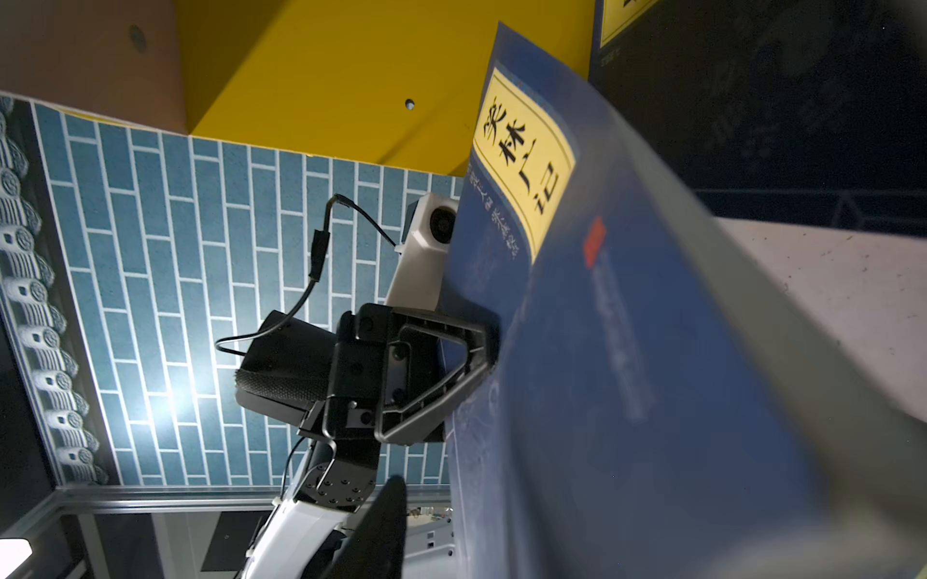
- I need to point straight at the yellow label at (x=523, y=149). How much left/right, how much up/down?
(A) right 0.8 inches, then down 3.2 inches
(B) right 0.8 inches, then up 3.2 inches
- B
- How far must the end effector move forward until its tips are level with the yellow label at (x=523, y=149)?
(A) 2.2 inches
(B) 7.5 inches
(C) 4.1 inches
- A
